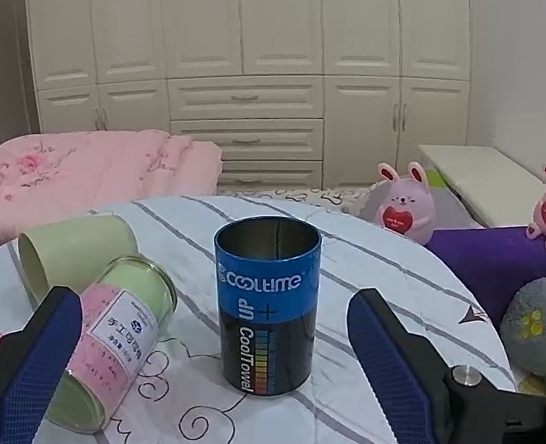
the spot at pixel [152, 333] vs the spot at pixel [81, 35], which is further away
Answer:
It would be the spot at pixel [81, 35].
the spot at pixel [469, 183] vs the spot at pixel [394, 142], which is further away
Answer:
It would be the spot at pixel [394, 142].
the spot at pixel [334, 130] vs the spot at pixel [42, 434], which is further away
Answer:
It would be the spot at pixel [334, 130].
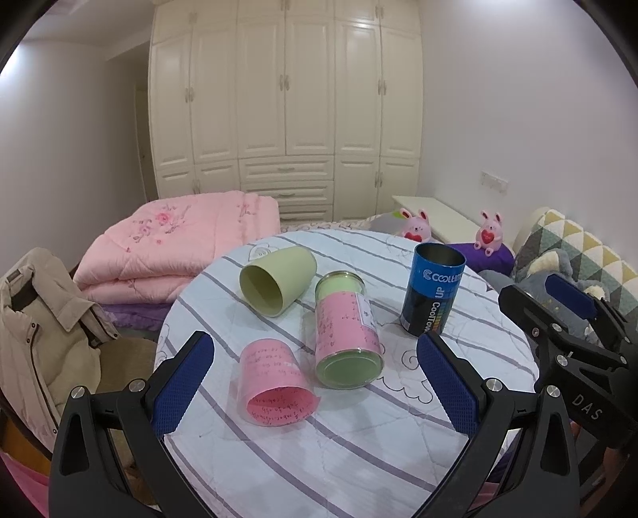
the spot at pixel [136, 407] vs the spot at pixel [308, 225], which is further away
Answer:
It would be the spot at pixel [308, 225].
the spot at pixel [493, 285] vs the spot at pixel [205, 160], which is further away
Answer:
It would be the spot at pixel [205, 160].
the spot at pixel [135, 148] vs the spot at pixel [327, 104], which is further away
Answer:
It would be the spot at pixel [135, 148].
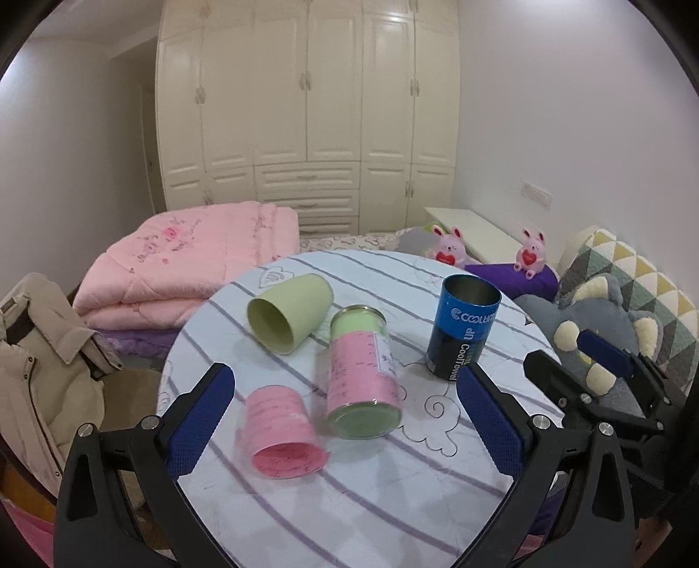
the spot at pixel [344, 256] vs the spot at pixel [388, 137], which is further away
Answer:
It would be the spot at pixel [388, 137].
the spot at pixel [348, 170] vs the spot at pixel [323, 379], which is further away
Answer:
It would be the spot at pixel [348, 170].
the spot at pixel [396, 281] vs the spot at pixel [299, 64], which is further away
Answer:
It would be the spot at pixel [299, 64].
